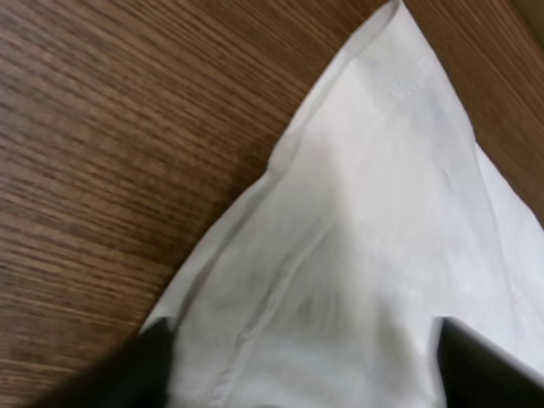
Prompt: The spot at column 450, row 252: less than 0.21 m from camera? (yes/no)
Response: yes

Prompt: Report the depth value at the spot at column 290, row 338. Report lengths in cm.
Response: 13

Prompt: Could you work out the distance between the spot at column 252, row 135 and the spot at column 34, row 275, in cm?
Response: 7

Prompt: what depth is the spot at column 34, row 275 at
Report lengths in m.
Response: 0.10

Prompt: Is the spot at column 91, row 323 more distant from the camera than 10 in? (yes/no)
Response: no

